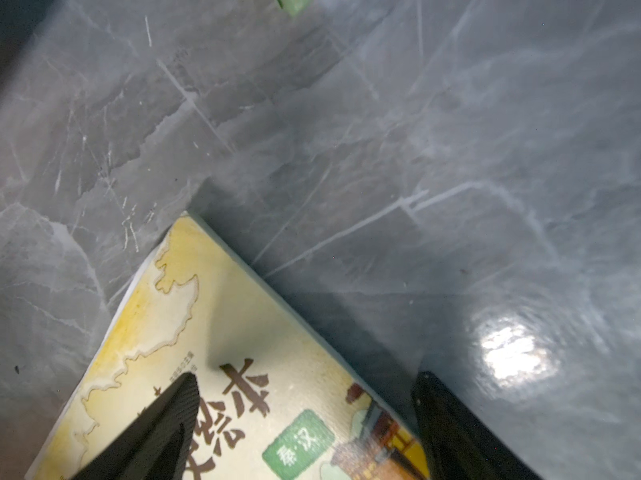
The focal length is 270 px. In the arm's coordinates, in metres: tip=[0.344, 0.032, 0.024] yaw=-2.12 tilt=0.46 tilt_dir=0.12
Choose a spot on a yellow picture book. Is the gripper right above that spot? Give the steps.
Yellow picture book: pixel (291, 419)
Spot straight below the gripper: (310, 380)
Gap right in the image ≈ -0.007 m
Gap up in the image ≈ -0.015 m
Image right, in the arm's axes = (cos(yaw), sin(yaw)) = (cos(-2.12), sin(-2.12)) = (-0.522, -0.853)
Image up, in the arm's axes = (-sin(yaw), cos(yaw)) = (0.853, -0.522)
Move = gap right × image right + gap up × image up = -0.007 × (-0.522, -0.853) + (-0.015) × (0.853, -0.522) = (-0.009, 0.014) m
Target = tip + move = (0.344, 0.032) + (-0.009, 0.014) = (0.335, 0.046) m
Length of the move = √((-0.009)² + 0.014²) = 0.017 m
Lined up (within 0.02 m)? 0.017 < 0.02, so yes
